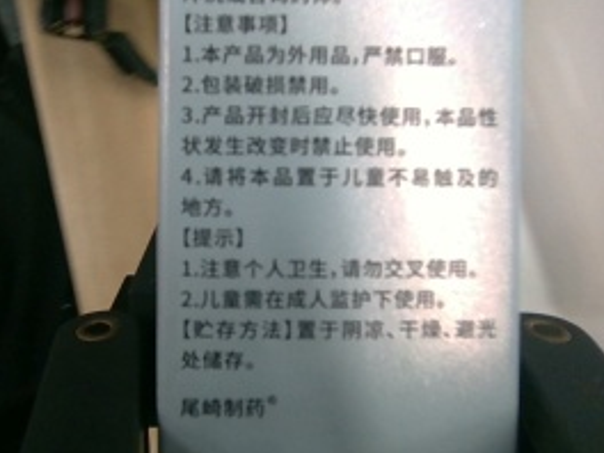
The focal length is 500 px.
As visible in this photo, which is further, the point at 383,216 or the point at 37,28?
the point at 37,28

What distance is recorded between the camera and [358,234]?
0.07 meters

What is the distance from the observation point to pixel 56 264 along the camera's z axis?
0.31 metres

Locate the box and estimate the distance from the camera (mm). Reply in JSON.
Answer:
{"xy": [335, 193], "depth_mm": 65}

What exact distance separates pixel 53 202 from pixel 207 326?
0.971 feet

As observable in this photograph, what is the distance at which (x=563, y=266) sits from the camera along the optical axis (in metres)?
0.31

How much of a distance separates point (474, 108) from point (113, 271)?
0.26 m

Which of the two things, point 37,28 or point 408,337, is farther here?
point 37,28

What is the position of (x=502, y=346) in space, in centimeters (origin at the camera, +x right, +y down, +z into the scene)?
(2.6, 1.6, 6.9)

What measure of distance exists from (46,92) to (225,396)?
0.946 ft

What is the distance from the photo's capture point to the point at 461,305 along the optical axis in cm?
6.8

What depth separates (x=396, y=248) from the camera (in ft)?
0.22

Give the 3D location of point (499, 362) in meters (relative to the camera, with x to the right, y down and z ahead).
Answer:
(0.026, 0.018, 0.069)

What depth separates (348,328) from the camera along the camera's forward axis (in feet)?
0.22

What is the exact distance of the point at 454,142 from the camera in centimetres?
6.7

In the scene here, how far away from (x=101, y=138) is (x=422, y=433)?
0.899 ft

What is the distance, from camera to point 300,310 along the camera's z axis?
2.58 inches
